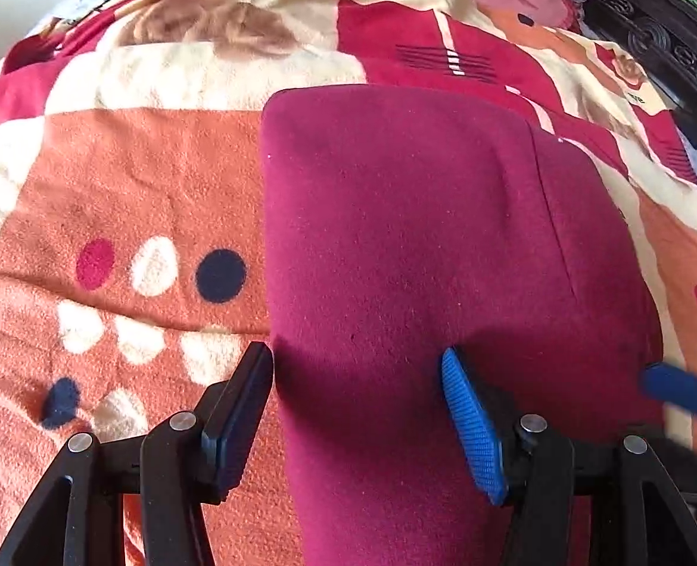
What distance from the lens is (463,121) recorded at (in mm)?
161

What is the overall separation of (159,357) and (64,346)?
0.064m

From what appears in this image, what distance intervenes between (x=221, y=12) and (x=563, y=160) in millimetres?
341

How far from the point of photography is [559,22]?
584mm

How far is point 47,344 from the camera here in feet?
0.509

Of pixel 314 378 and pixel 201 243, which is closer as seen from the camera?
pixel 314 378

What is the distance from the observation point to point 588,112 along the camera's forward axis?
0.353 m

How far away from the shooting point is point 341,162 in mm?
148

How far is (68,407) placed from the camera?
0.143m

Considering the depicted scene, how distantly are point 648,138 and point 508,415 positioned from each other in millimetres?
611

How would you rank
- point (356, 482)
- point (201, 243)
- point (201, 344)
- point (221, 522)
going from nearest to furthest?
point (356, 482)
point (221, 522)
point (201, 344)
point (201, 243)

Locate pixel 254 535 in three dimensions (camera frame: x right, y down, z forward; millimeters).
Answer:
(-43, 117, 136)

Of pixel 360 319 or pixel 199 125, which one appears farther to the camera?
pixel 199 125

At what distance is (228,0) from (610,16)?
1257mm

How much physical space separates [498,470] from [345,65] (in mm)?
267

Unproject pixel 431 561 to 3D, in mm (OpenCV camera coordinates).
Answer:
(26, 89, 90)

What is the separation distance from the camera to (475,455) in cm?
8.2

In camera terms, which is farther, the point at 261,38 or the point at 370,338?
the point at 261,38

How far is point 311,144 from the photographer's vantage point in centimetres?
15.5

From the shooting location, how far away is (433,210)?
0.459 ft

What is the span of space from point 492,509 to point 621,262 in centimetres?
12.7

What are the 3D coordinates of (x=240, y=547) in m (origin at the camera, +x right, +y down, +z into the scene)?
(-0.050, 0.122, 0.132)

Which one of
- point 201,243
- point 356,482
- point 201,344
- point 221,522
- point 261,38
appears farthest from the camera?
point 261,38
